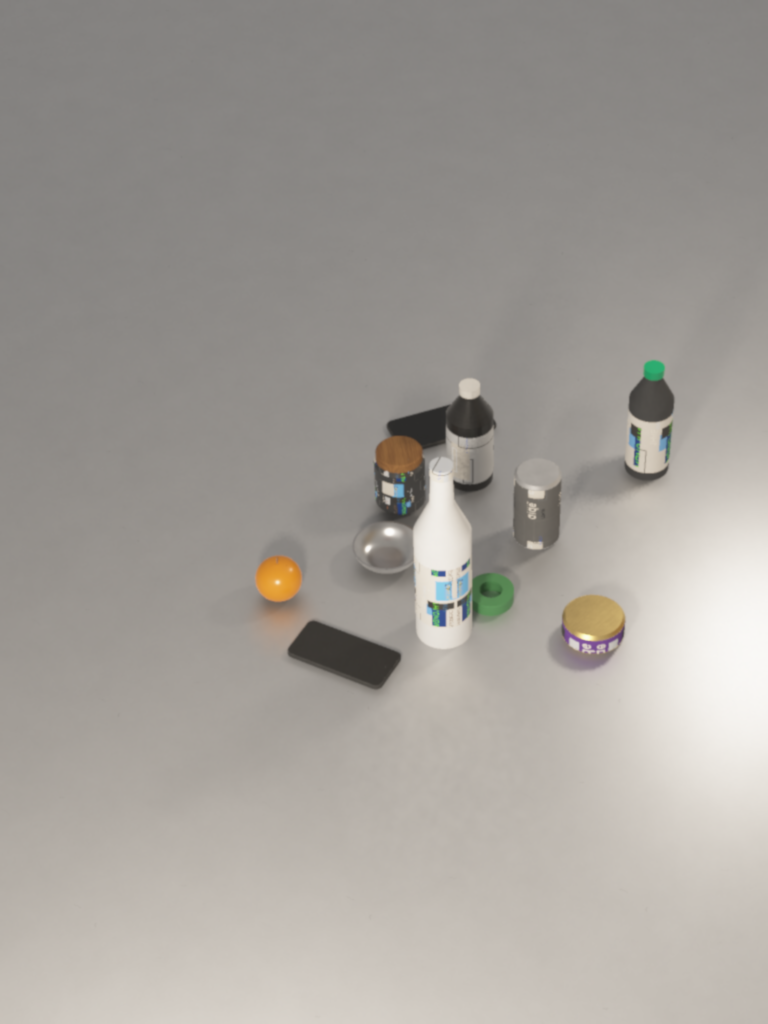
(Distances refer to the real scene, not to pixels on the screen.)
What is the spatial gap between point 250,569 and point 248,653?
0.161 m

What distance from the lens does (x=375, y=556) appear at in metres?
2.821

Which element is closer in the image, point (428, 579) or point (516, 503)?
point (428, 579)

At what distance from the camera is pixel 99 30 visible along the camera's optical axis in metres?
3.918

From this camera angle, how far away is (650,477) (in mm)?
2919

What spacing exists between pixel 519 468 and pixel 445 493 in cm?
26.8

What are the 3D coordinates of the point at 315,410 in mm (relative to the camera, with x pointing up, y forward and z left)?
(156, 3062, 105)

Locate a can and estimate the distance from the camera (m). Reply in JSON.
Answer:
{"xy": [593, 624], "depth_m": 2.669}

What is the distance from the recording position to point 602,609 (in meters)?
2.689

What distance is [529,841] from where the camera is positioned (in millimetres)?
2455

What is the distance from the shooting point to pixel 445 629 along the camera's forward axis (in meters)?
2.667

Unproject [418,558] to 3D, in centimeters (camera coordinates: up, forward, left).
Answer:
(-6.1, 260.0, -4.5)

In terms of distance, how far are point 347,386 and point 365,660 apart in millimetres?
585

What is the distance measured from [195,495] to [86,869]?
67.7cm

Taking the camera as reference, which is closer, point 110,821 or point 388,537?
point 110,821

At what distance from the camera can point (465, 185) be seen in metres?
3.490

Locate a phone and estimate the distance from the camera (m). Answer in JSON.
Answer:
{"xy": [344, 654], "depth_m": 2.681}

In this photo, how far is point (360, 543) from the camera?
9.260 feet
